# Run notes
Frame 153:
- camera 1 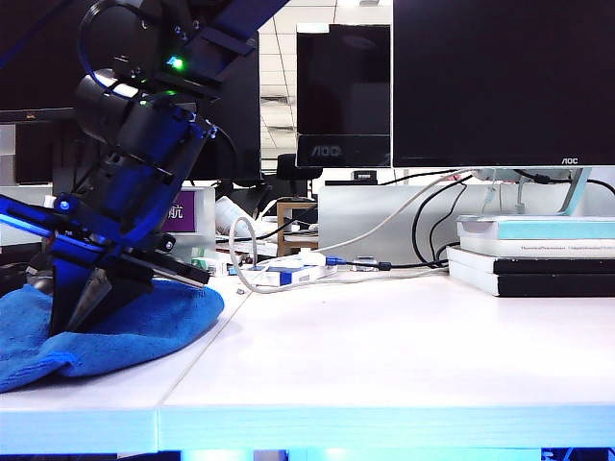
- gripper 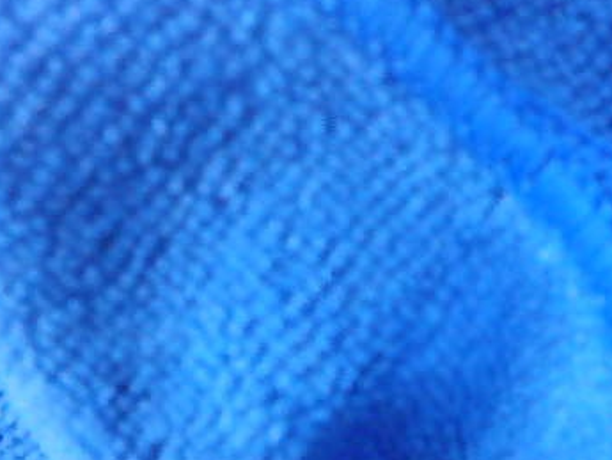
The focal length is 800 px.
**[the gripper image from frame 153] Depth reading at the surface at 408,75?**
~0.082 meters

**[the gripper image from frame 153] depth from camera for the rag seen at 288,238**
~0.085 meters

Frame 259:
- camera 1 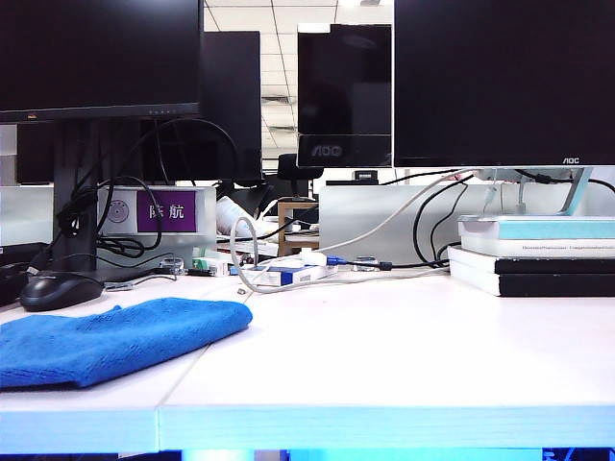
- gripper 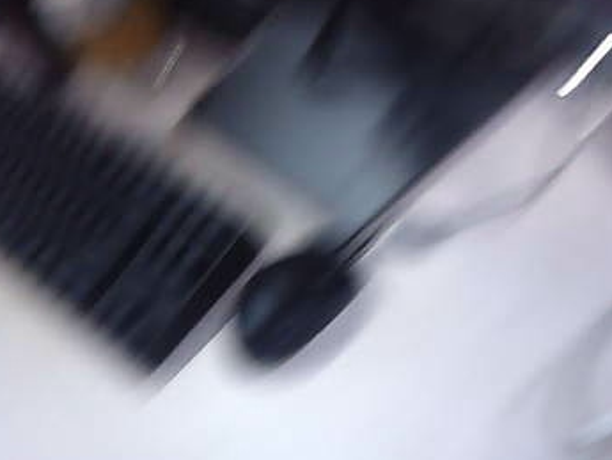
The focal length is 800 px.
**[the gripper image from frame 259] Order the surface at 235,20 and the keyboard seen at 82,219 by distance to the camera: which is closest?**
the keyboard seen at 82,219

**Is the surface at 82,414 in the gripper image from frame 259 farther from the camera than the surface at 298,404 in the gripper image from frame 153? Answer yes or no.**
yes

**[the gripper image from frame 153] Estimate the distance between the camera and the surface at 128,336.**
~0.088 meters

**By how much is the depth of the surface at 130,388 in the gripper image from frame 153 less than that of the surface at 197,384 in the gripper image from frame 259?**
0.468 meters

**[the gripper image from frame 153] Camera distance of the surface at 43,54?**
~0.079 meters

